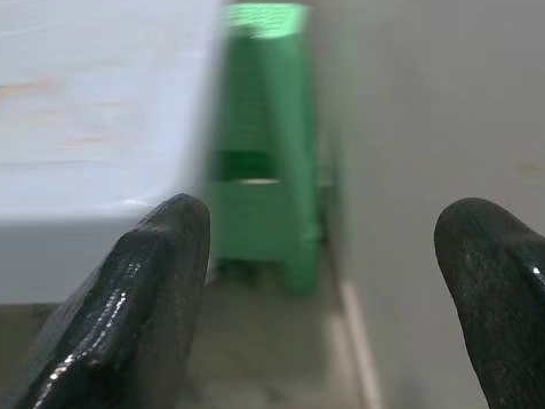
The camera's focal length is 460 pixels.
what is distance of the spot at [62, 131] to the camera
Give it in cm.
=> 21 centimeters.
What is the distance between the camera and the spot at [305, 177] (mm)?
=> 948 millimeters.
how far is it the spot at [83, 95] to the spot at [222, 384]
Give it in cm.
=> 78 centimeters.
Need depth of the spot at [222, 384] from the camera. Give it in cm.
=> 91 centimeters.
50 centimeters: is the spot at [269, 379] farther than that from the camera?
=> Yes.
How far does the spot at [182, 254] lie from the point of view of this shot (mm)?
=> 79 millimeters.
